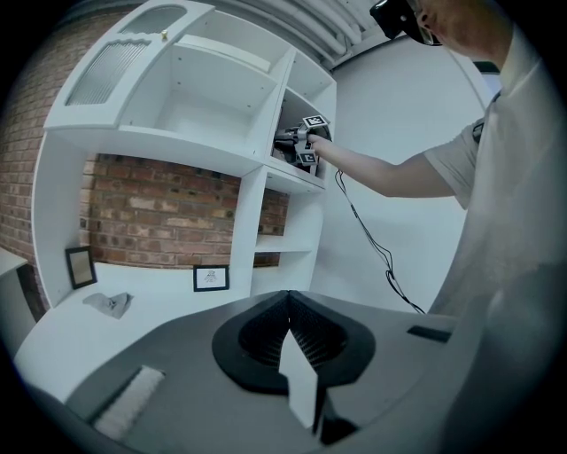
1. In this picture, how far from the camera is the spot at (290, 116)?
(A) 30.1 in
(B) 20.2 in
B
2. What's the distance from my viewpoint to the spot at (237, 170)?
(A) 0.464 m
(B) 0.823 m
A
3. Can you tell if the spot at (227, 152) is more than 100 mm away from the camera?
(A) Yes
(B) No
A
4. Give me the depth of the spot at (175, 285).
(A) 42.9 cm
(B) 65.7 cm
A
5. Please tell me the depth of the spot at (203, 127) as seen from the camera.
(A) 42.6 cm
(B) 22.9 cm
A
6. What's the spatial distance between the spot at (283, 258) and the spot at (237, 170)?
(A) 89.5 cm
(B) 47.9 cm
B
